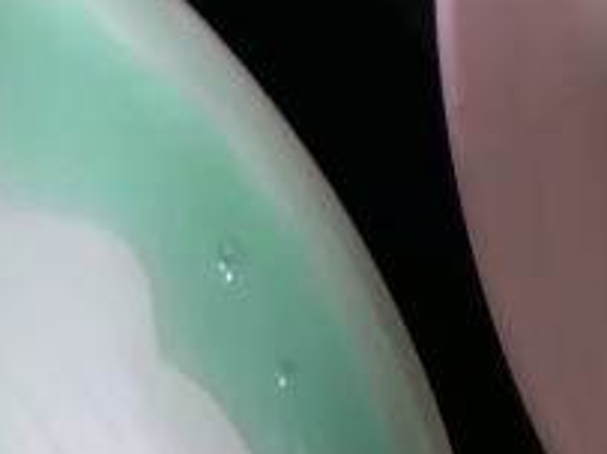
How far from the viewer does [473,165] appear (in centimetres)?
8.8

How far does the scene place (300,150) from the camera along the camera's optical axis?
0.102 m

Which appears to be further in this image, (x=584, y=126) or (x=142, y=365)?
(x=142, y=365)

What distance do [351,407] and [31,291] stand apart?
40 millimetres

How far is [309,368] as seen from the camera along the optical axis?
0.104m

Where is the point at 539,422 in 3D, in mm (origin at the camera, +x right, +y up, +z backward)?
(22, -18, -88)

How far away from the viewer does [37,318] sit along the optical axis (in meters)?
0.116

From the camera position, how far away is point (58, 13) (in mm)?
111

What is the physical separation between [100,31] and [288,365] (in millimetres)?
40

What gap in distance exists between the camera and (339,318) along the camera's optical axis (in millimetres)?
102

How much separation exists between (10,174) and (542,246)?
62mm

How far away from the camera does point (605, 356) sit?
0.088 meters

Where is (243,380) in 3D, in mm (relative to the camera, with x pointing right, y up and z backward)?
(-6, -17, -107)

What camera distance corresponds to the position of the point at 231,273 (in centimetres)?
10.7

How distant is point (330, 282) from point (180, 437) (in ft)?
0.085

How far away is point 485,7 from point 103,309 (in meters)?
0.055

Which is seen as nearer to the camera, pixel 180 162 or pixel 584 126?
pixel 584 126

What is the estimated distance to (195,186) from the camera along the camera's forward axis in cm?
10.7

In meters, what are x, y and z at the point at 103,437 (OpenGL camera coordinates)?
(-0.022, -0.024, -0.114)
